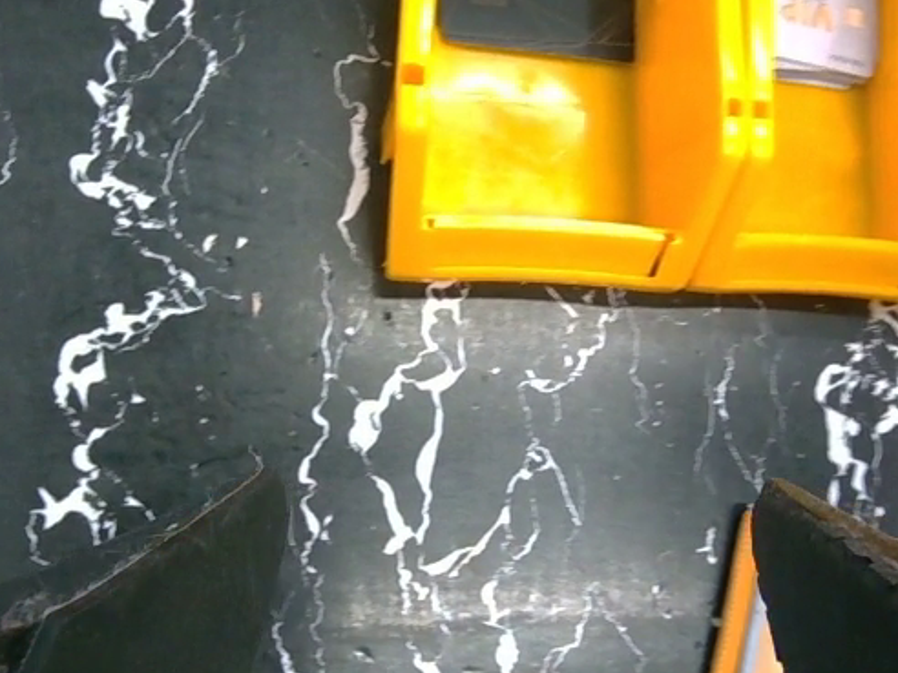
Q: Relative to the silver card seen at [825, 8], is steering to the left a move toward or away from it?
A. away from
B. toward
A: A.
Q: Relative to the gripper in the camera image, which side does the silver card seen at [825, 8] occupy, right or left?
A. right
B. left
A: A.
